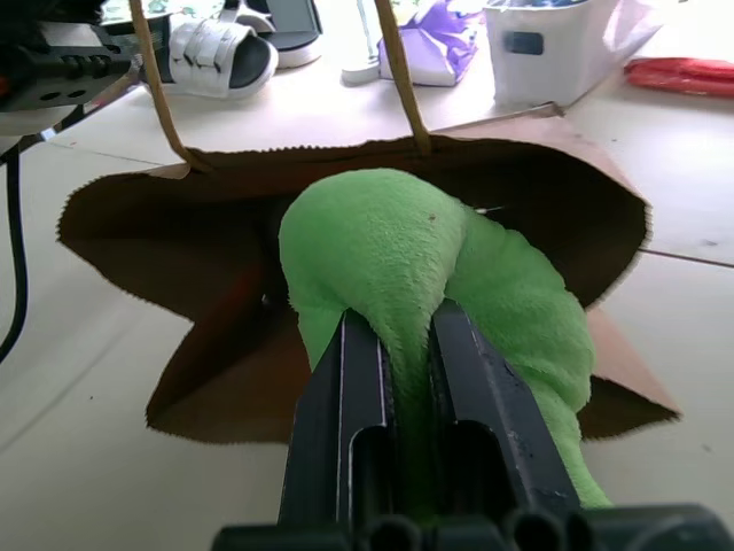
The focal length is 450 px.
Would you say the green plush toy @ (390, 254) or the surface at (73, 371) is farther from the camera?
surface at (73, 371)
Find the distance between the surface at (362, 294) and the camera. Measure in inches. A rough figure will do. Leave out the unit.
3
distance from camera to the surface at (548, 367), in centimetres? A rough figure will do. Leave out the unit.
10
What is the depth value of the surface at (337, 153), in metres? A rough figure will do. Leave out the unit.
0.13
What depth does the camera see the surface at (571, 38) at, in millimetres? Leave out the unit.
361
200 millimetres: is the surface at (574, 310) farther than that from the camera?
No.
